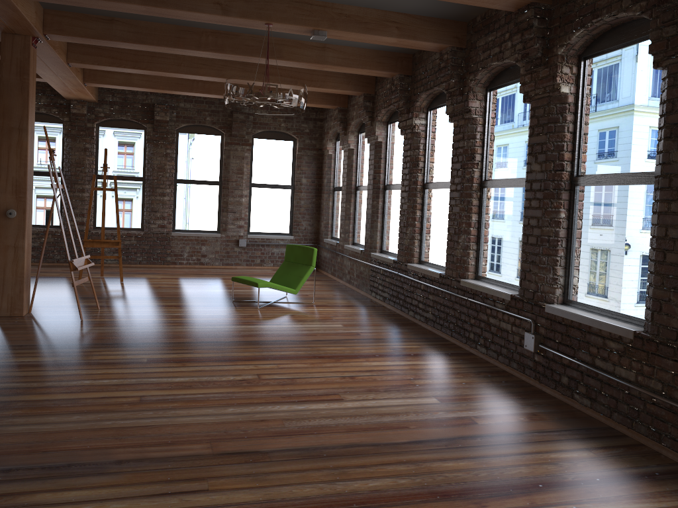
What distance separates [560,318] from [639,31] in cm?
217

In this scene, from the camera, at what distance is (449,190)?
689cm

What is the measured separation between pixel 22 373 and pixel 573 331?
4218mm

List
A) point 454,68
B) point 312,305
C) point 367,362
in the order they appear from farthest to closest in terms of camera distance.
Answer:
point 312,305
point 454,68
point 367,362

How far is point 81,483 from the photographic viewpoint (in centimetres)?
287

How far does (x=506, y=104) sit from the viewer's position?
580 cm

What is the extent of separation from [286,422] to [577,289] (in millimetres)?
2515

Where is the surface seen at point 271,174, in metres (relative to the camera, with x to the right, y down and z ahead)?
(-1.41, -1.08, 12.19)

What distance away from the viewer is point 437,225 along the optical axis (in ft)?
23.4

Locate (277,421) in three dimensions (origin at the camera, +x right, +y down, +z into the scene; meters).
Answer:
(-0.40, 1.26, 3.80)

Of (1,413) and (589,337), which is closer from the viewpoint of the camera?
(1,413)

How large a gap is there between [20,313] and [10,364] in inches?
77.8

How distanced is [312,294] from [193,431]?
5.47m

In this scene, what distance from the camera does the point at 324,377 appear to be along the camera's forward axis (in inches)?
189

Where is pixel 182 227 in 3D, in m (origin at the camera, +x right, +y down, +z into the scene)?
(-3.14, 0.01, 11.74)

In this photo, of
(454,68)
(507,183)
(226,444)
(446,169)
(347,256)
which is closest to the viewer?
(226,444)

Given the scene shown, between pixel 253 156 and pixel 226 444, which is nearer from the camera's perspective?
pixel 226 444

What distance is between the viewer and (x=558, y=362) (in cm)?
460

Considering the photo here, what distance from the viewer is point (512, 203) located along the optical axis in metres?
5.60

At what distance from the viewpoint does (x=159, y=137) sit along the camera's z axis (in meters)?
11.3

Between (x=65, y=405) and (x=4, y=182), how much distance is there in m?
3.51

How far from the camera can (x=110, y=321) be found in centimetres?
645
